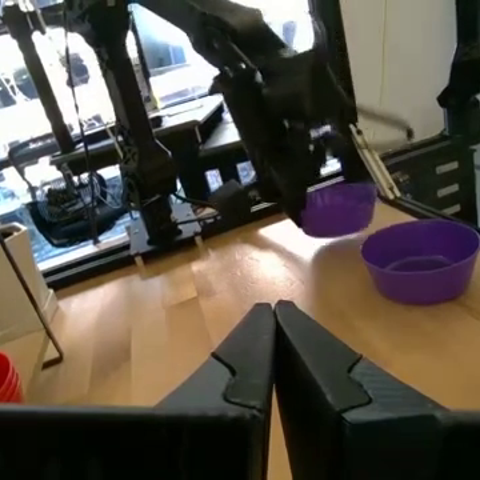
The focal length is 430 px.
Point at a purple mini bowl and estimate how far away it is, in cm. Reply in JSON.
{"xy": [420, 254], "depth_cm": 50.8}
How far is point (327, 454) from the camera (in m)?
0.061
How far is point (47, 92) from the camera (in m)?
1.254
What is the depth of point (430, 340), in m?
0.396
